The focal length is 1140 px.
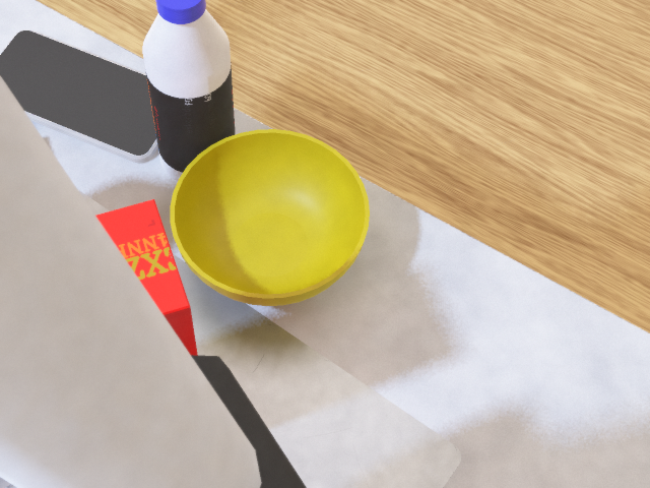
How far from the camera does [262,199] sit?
0.806m

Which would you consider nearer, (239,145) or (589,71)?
(239,145)

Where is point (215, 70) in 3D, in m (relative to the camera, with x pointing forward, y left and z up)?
(0.719, 0.069, 0.109)

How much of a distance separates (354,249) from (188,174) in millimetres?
125

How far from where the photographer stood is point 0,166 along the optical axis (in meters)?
0.214

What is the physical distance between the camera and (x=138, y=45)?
173.6cm

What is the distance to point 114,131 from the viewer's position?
82.9cm

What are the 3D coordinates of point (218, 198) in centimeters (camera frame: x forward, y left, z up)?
(79.5, 7.4, 3.2)

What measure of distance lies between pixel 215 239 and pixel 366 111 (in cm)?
93.0

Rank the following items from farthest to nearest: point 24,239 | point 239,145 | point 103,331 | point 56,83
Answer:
1. point 56,83
2. point 239,145
3. point 103,331
4. point 24,239

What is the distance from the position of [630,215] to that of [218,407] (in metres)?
1.295

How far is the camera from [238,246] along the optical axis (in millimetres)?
788

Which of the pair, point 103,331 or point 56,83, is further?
point 56,83

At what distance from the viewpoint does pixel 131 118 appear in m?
0.835

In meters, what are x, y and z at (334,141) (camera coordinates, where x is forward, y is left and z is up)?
(1.656, -0.014, 0.149)

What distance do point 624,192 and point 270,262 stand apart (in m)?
0.968

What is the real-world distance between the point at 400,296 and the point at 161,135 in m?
0.197

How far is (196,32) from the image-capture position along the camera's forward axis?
698 mm

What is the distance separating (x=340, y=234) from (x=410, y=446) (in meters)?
0.154

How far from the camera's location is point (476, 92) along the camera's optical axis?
67.36 inches

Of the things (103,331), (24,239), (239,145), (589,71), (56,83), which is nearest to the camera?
(24,239)

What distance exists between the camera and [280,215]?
80.2 centimetres

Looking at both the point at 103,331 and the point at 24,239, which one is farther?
the point at 103,331
